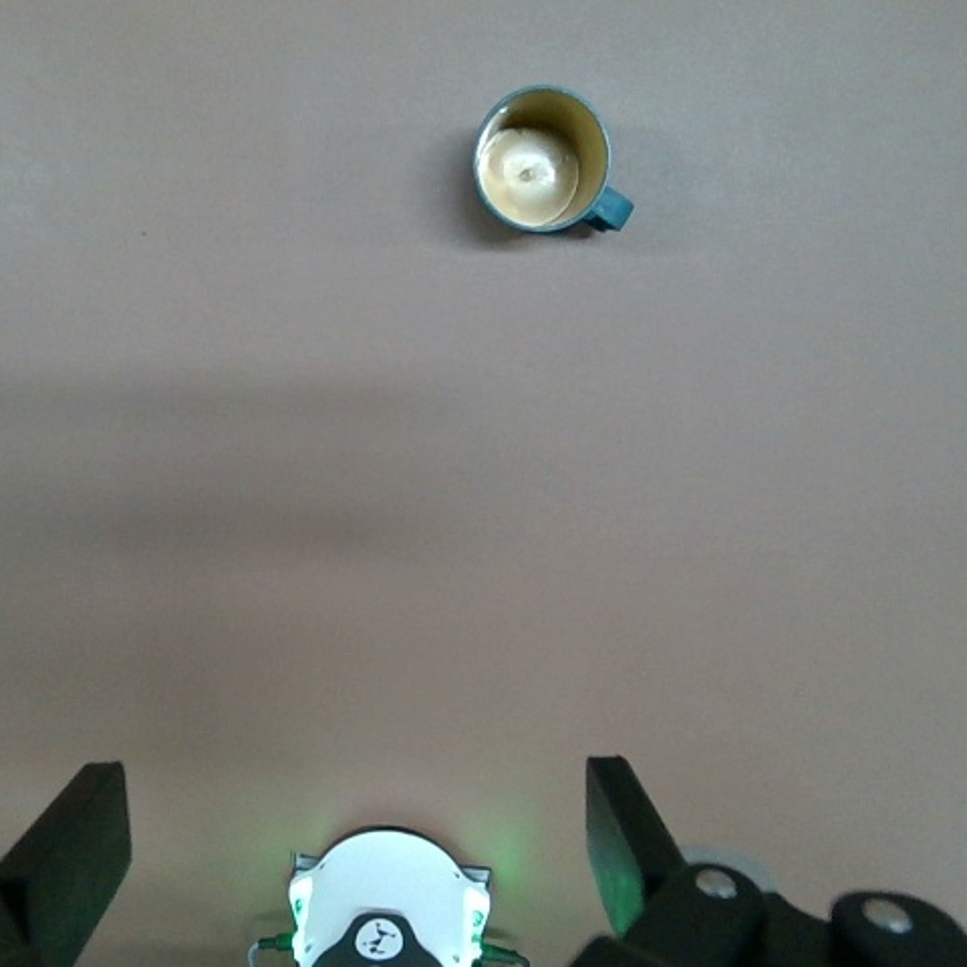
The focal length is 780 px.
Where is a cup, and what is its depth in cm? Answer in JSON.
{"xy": [542, 150], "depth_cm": 54.2}
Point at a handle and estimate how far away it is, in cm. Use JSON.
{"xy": [611, 212], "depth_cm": 51.7}
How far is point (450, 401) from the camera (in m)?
0.59
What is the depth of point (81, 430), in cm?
61.8
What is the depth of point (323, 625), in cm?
65.4
